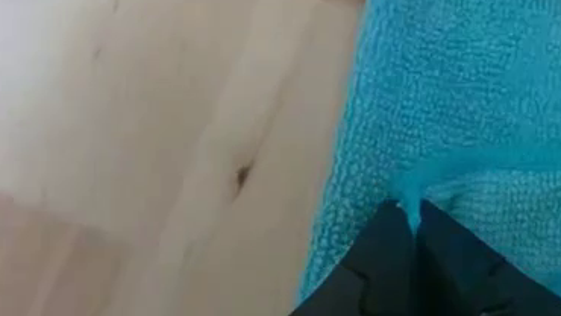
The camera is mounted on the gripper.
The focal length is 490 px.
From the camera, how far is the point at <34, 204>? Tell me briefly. Around 13.0 cm.
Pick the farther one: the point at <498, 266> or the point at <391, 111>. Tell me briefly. The point at <391, 111>, it's more distant.
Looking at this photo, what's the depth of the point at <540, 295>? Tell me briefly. The depth is 6.2 cm.
